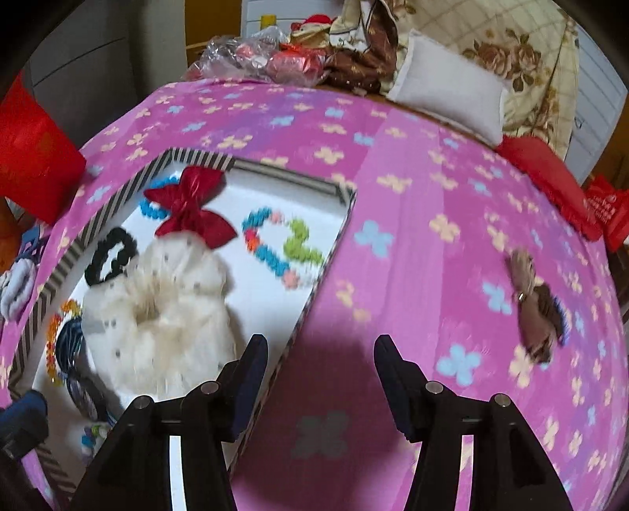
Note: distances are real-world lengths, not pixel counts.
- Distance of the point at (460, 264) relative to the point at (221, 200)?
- About 9.8 inches.
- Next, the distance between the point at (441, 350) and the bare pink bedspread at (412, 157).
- I'd say 11.2 inches.
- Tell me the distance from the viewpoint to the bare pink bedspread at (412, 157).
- 12.3 inches.
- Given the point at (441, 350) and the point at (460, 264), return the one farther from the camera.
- That's the point at (460, 264).
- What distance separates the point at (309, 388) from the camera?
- Depth: 5.7 inches.
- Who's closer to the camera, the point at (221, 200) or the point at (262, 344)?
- It's the point at (262, 344).
